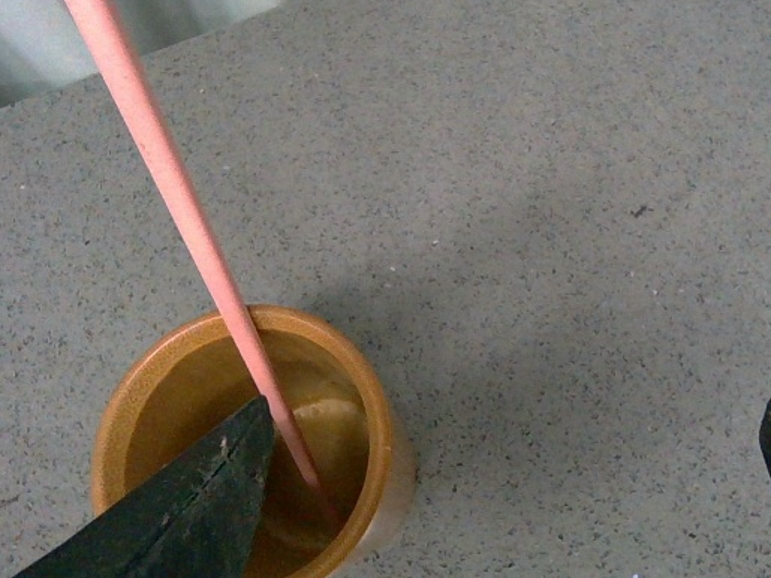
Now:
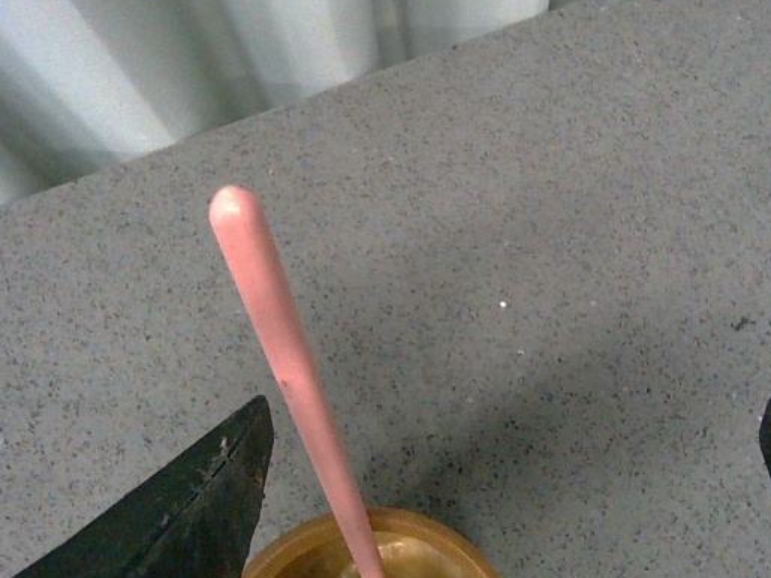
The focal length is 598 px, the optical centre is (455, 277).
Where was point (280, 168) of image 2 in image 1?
[210, 87]
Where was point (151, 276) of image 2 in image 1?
[89, 188]
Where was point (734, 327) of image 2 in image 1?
[634, 214]
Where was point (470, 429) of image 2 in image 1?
[389, 310]
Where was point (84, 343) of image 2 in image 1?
[26, 250]
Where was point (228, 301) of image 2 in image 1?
[162, 208]
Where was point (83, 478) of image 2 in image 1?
[28, 368]
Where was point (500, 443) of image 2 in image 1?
[416, 322]
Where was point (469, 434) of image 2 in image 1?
[388, 315]
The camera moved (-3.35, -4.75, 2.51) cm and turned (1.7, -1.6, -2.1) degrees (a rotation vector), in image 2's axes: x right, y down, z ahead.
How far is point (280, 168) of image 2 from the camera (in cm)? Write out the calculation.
Match in image 1: (210, 87)
Lens distortion: small
Corrected for the turn = (210, 87) rotated by (-1.7, 1.6, 2.1) degrees = (238, 100)
Shift in y = 100 - 168 = -68 px
Pixels from centre = 100 - 277 = -177 px
Depth = (focal length * move down - pixels from centre * move ahead) / shift = (598 * (-4.75) - (-177) * 2.51) / (-68) = (-2840.5 - (-444.27)) / (-68) = -2396.23 / (-68) = 35.2 cm
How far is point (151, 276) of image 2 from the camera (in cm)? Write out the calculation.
Match in image 1: (89, 188)
Lens distortion: small
Corrected for the turn = (89, 188) rotated by (-1.7, 1.6, 2.1) degrees = (116, 195)
Shift in y = 195 - 276 = -81 px
Pixels from centre = 195 - 277 = -82 px
Depth = (focal length * move down - pixels from centre * move ahead) / shift = (598 * (-4.75) - (-82) * 2.51) / (-81) = (-2840.5 - (-205.82)) / (-81) = -2634.68 / (-81) = 32.5 cm
